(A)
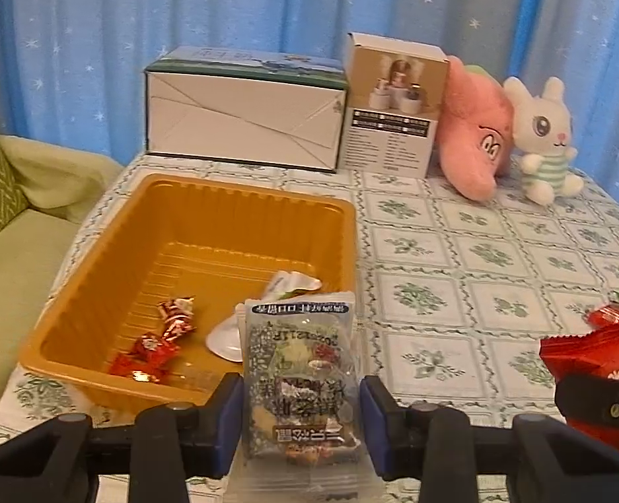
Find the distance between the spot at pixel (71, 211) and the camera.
110.5 cm
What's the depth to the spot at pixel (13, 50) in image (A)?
108.0 cm
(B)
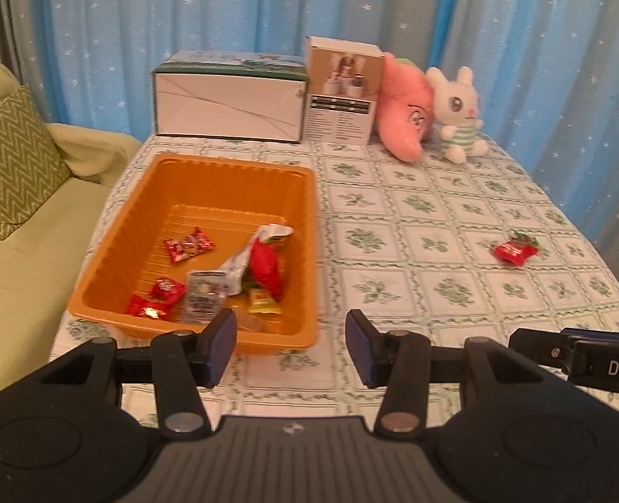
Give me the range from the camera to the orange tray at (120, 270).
33.8 cm
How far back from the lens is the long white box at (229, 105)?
59.8 cm
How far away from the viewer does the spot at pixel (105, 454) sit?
4.8 cm
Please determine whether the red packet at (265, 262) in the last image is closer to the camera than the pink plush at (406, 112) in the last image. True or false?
True
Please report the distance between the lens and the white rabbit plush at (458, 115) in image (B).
62.9 cm
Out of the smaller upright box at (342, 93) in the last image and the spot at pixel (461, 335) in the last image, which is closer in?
The spot at pixel (461, 335) in the last image
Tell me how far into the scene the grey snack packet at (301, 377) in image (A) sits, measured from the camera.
14.8 cm
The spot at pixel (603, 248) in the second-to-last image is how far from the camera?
60.8 cm
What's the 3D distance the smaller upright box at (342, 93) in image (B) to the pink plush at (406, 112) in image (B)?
13.3 cm
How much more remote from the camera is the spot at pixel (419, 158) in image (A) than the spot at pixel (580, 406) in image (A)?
53.7 cm
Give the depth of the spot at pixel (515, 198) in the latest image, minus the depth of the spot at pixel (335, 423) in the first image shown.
48.6 cm
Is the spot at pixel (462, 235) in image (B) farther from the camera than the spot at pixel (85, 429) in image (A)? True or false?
True
